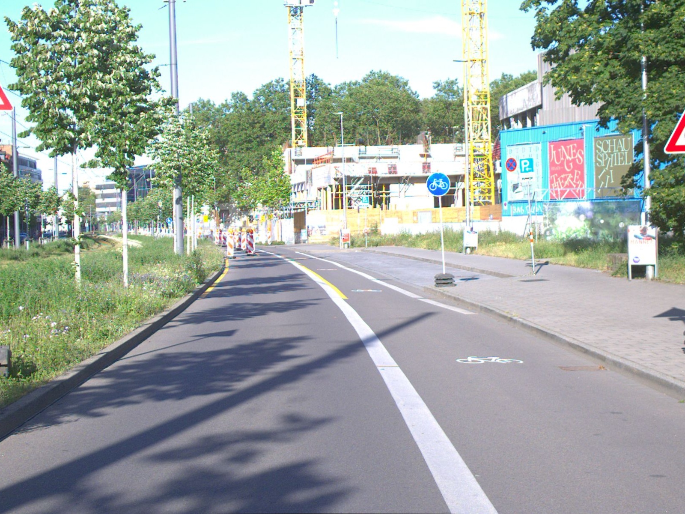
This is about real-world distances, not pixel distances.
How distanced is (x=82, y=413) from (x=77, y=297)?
11719mm

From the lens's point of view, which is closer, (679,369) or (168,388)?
(168,388)

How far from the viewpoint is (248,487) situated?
8650 millimetres

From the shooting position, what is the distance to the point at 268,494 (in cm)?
846

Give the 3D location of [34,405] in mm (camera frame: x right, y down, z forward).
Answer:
(-2434, 1168, 11563)

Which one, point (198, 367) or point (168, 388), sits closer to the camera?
point (168, 388)

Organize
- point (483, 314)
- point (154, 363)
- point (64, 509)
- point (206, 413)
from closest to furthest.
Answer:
1. point (64, 509)
2. point (206, 413)
3. point (154, 363)
4. point (483, 314)

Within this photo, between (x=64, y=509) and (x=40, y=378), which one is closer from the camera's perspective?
(x=64, y=509)

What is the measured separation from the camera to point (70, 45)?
24206mm

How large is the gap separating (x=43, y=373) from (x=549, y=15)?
96.5 ft

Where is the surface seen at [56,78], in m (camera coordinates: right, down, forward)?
(-4.73, -2.93, 24.16)

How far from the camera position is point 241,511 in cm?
796

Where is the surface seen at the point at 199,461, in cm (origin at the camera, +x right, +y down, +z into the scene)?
(-95, 135, 979)

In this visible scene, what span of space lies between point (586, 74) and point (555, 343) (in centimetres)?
1633

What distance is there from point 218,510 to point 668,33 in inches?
1069

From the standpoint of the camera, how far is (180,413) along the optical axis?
475 inches

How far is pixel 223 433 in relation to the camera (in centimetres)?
1092

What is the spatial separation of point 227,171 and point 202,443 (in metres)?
62.2

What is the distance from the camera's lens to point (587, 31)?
35.9 m

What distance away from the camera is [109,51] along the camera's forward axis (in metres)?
24.1

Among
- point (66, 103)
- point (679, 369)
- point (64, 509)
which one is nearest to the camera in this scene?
point (64, 509)

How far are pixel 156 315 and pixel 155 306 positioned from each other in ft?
2.06

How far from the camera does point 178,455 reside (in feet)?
32.3
